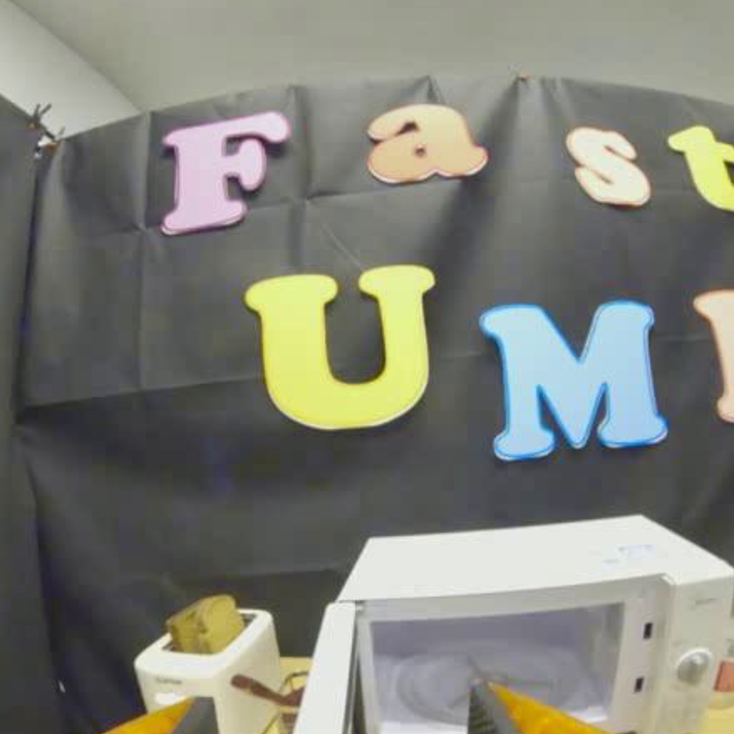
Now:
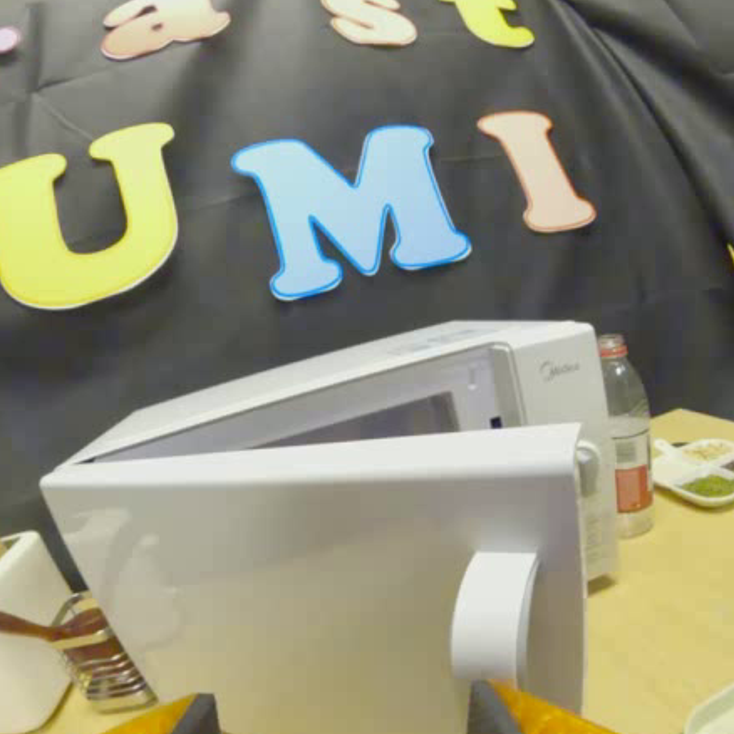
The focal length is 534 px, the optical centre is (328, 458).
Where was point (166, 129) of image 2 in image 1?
[428, 276]
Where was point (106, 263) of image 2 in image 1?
[363, 396]
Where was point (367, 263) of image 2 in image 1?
[577, 437]
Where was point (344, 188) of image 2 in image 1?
[571, 362]
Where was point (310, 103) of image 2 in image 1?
[551, 263]
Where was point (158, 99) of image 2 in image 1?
[420, 237]
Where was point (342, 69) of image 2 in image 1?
[582, 227]
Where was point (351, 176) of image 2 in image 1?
[578, 351]
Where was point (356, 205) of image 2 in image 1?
[578, 379]
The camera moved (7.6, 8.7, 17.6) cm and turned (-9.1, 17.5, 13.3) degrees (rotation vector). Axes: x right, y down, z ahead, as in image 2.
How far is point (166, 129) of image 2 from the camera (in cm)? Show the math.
Same point in image 1: (428, 276)
Lens distortion: too large to triangulate
Depth ~ 73.1 cm
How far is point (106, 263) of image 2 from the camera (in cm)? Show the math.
Same point in image 1: (363, 396)
Lens distortion: too large to triangulate
Depth ~ 74.7 cm
